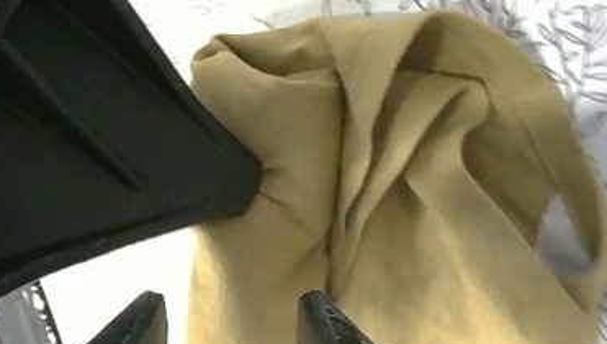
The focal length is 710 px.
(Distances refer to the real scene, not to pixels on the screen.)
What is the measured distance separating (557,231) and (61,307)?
0.658 ft

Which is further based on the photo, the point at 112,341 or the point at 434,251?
the point at 434,251

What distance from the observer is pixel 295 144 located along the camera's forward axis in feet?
0.562

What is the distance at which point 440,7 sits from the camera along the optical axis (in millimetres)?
162

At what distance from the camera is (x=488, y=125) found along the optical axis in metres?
0.158

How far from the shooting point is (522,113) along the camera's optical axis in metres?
0.153

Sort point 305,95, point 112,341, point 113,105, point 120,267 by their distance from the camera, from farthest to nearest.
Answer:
point 120,267
point 305,95
point 113,105
point 112,341

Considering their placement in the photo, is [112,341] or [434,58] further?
[434,58]

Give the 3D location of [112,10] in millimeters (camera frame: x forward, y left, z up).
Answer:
(131, 36, 30)

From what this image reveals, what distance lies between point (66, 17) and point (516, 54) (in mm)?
91

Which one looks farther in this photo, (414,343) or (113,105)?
(414,343)

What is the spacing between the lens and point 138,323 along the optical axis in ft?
0.380

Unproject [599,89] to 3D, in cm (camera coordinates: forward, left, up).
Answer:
(14.8, -5.8, 1.6)

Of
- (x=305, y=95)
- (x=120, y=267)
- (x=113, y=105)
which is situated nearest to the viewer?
(x=113, y=105)

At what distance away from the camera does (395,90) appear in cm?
16.3

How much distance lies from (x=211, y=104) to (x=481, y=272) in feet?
0.241

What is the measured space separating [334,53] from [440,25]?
25 mm

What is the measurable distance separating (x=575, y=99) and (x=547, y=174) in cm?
1.6

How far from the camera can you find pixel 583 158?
151 millimetres

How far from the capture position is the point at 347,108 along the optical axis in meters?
0.170

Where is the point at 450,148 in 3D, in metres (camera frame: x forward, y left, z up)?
(0.158, -0.031, 0.005)

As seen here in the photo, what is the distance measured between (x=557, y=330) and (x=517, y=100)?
1.93 inches

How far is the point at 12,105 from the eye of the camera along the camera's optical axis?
4.90 inches
